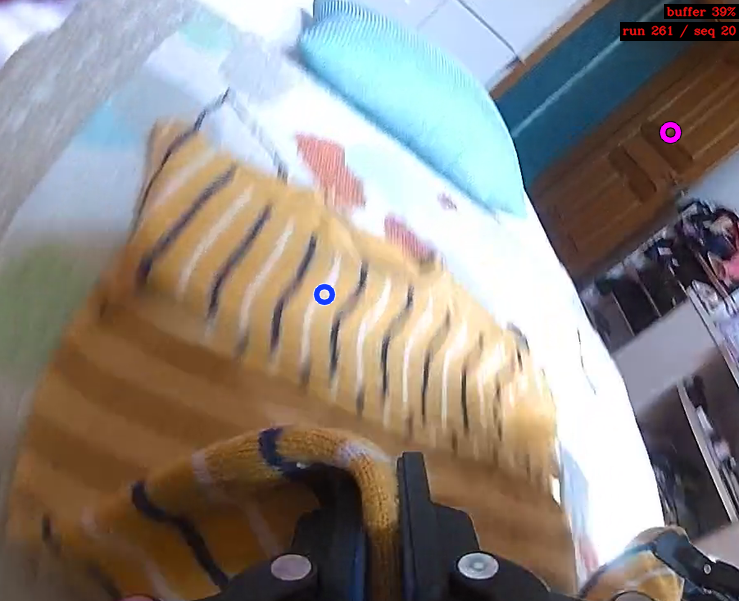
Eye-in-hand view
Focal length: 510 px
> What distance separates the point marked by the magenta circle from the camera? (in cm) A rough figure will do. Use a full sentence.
The point marked by the magenta circle appears at a camera distance of 262 centimetres.
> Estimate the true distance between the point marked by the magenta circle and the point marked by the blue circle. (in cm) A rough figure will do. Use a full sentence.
distance from the point marked by the magenta circle to the point marked by the blue circle is roughly 315 centimetres
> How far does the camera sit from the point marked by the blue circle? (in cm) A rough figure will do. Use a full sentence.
The camera is separated from the point marked by the blue circle by 34 centimetres.
